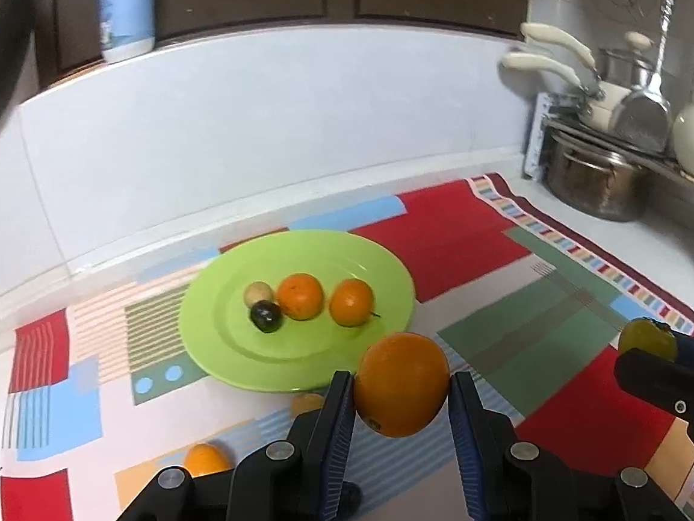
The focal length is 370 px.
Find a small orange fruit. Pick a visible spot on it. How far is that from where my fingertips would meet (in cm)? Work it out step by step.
Where the fingertips would meet: pixel (400, 383), depth ≈ 13.1 cm
Small orange fruit: pixel (350, 304), depth ≈ 29.8 cm
Ahead = object depth − fingertip depth = 29.8 − 13.1 = 16.7 cm
Right of the fingertips ≈ -4.1 cm
Down from the fingertips ≈ -2.1 cm
Straight-line distance = √(ahead² + right² + down²) = √(16.7² + (-4.1)² + (-2.1)²) = 17.3 cm
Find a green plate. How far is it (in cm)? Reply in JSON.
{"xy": [300, 356], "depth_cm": 28.8}
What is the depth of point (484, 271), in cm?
40.0
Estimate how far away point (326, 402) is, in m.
0.099
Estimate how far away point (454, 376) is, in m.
0.115
